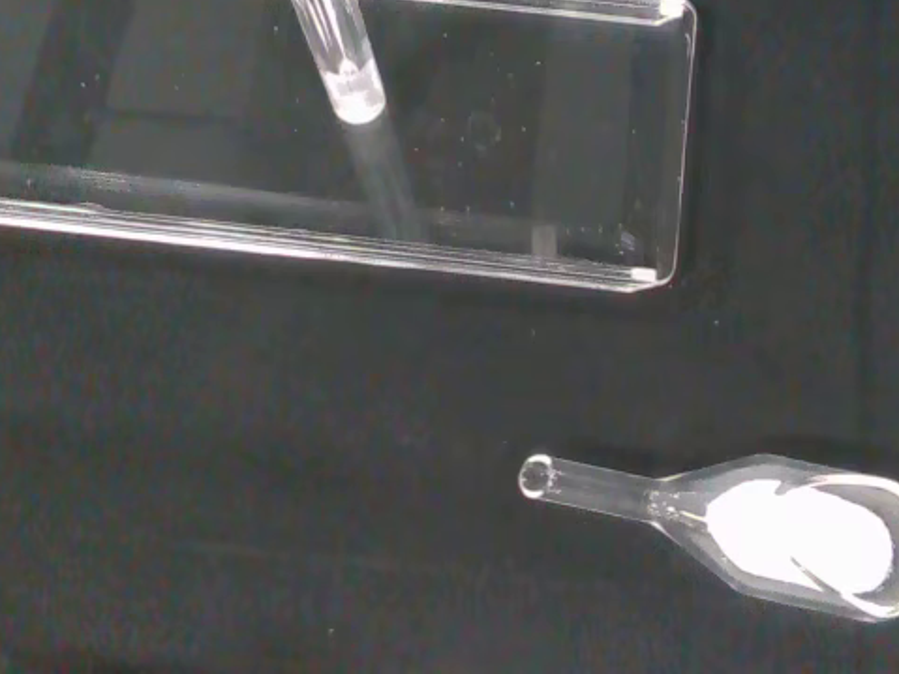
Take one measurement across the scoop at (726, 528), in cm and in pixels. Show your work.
True size ≈ 2.9 cm
Opposite edges: (717, 575), (740, 461)
Size in pixels = √((740 − 717)² + (575 − 461)²) = 116 px
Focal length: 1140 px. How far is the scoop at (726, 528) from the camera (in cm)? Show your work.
Depth = focal length × true size ÷ size in pixels = 1140 × 2.9 ÷ 116 = 28.5 cm
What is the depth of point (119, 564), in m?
0.30
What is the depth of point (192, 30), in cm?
35.8
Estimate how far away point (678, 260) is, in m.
0.33
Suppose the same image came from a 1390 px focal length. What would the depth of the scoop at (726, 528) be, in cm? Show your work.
Depth = focal length × true size ÷ size in pixels = 1390 × 2.9 ÷ 116 = 34.8 cm
